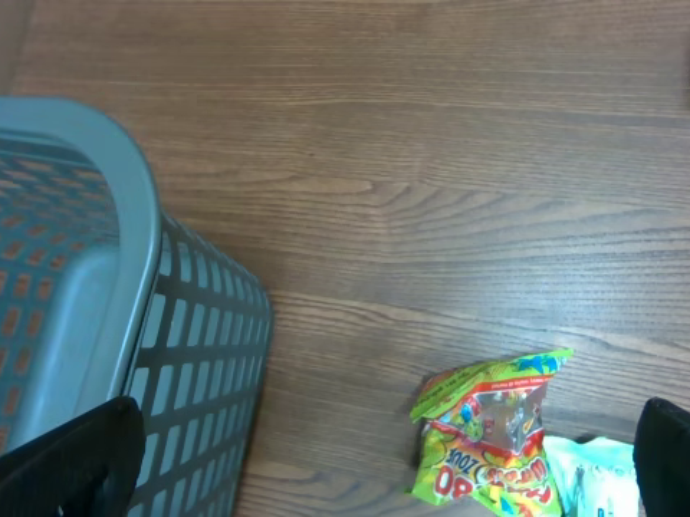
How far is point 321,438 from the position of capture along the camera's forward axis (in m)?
0.447

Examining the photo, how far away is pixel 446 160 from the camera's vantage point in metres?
0.467

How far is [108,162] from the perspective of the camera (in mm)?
210

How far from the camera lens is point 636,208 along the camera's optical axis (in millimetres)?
416

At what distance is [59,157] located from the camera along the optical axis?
0.850 ft

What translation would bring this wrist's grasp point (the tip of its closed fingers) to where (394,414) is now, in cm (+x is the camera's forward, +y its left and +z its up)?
(34.0, -4.0, -11.2)

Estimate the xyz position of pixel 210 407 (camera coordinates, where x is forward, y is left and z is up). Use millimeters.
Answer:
(329, 92, -103)

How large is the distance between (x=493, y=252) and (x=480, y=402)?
0.144m

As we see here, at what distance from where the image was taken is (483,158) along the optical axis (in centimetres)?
45.9

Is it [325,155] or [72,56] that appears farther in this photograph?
[72,56]

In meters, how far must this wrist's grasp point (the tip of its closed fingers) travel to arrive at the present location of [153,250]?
0.141

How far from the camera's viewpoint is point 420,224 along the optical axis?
0.461 meters

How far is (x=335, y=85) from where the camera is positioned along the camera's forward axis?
1.678 feet

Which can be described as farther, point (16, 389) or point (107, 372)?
point (16, 389)

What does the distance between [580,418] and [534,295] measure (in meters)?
0.116

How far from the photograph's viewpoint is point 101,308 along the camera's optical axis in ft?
1.666

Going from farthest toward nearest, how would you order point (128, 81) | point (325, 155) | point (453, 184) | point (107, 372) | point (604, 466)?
point (128, 81) → point (325, 155) → point (453, 184) → point (604, 466) → point (107, 372)

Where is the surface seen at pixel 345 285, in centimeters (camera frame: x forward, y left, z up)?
(46.8, -0.2, -2.7)

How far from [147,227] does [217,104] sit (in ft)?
1.256

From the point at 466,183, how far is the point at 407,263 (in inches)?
3.93

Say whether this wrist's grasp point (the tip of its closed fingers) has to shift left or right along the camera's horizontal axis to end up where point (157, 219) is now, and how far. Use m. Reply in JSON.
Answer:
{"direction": "left", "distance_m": 0.085}

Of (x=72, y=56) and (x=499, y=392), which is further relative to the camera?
(x=72, y=56)

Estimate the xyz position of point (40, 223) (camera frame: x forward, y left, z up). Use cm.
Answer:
(43.4, 26.9, 3.1)

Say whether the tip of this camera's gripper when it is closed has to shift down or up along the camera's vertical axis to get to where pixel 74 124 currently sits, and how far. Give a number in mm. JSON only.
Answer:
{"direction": "up", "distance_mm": 95}

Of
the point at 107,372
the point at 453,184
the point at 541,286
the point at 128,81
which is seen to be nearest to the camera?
the point at 107,372

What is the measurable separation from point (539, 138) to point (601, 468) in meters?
0.303

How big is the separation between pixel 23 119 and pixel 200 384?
0.175 metres
